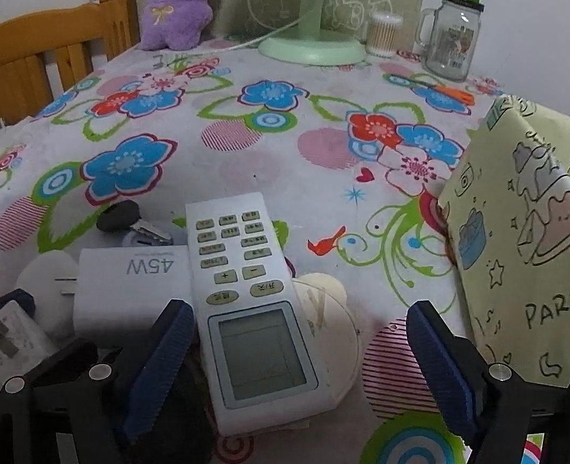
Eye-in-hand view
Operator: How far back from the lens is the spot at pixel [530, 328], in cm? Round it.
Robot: I'd say 10 cm.
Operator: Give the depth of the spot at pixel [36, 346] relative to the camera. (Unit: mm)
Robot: It's 101 mm away.
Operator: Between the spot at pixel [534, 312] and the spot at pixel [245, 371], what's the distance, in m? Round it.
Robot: Roughly 0.11 m in a straight line.
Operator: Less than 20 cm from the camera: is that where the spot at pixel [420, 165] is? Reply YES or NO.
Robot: NO
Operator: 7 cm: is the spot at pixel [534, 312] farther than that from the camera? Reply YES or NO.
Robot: YES
